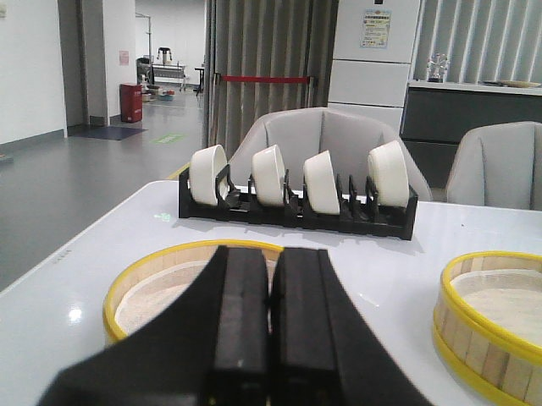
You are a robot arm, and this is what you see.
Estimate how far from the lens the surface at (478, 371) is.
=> 37.0 centimeters
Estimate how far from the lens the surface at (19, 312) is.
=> 44.5 centimeters
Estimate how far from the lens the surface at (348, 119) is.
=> 106.0 centimeters
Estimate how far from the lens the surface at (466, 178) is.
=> 99.6 centimeters
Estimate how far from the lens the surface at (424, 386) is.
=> 38.1 centimeters
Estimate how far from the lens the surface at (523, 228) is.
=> 78.3 centimeters
